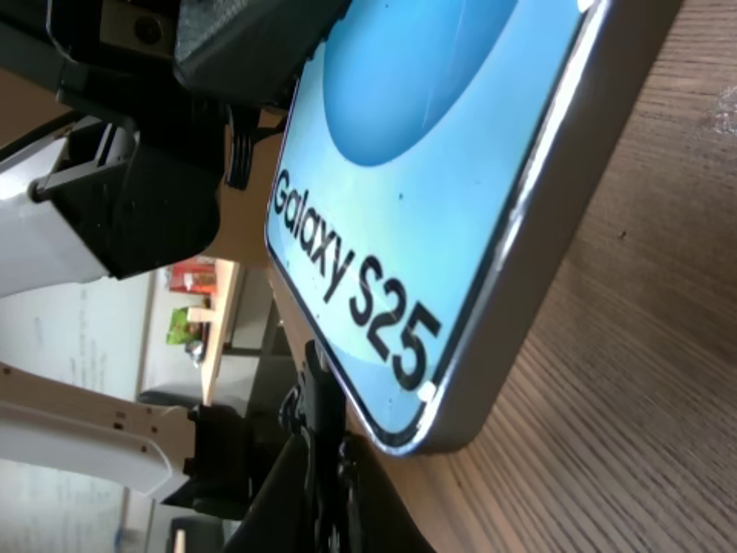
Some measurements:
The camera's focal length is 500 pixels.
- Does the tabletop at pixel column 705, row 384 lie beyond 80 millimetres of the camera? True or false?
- true
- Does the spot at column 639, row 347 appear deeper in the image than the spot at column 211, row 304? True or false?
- false
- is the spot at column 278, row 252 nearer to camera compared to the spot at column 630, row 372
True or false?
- true
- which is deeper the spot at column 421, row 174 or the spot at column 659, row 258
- The spot at column 659, row 258, I'd say.
